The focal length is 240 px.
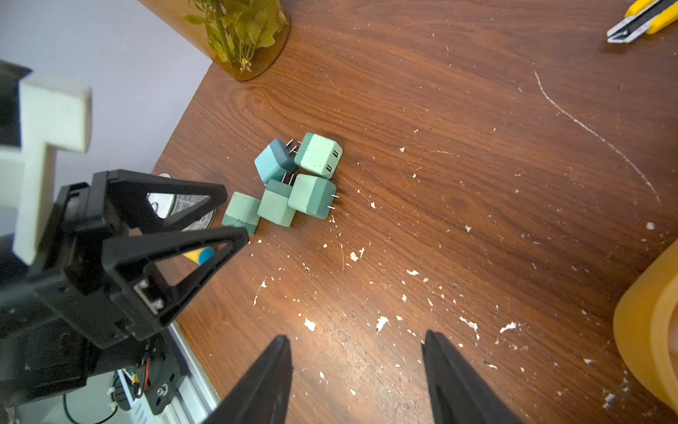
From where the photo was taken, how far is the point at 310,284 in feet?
0.923

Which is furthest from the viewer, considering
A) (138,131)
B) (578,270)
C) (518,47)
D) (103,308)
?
(138,131)

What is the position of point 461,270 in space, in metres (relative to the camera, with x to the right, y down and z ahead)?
(0.104, 0.049, 0.221)

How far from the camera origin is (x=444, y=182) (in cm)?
24.8

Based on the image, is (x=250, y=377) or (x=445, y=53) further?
(x=445, y=53)

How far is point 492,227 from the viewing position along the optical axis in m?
0.220

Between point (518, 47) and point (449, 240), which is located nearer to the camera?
point (449, 240)

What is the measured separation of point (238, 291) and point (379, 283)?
0.198 meters

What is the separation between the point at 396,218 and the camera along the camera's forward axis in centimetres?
26.0

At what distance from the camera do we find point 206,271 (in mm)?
184

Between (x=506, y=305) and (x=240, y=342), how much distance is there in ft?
0.977

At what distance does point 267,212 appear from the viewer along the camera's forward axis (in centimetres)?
30.5

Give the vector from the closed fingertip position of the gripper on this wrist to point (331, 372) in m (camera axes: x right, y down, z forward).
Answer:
(-0.018, 0.102, 0.149)

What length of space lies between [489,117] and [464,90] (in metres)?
0.043

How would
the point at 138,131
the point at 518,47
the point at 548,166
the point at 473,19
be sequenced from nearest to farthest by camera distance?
the point at 548,166, the point at 518,47, the point at 473,19, the point at 138,131

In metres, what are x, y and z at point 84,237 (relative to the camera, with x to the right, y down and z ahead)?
(-0.164, 0.014, 0.148)

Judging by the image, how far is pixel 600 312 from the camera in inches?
6.94

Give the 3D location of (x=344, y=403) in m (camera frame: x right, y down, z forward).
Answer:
(-0.005, 0.173, 0.232)

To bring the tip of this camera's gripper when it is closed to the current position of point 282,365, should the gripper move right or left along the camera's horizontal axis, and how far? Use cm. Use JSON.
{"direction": "left", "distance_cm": 2.5}

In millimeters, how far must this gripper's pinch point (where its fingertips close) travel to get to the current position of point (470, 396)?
46

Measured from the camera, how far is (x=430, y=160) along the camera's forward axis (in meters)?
0.261

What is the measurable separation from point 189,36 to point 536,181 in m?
0.495

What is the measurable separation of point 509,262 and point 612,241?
0.071 meters

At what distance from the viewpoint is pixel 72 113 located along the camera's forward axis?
0.123 m

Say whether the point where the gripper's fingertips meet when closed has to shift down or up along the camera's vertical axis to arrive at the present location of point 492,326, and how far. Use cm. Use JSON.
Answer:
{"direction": "down", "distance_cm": 3.8}

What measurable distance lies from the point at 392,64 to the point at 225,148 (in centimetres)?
30.7

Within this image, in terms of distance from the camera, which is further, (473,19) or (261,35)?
(261,35)
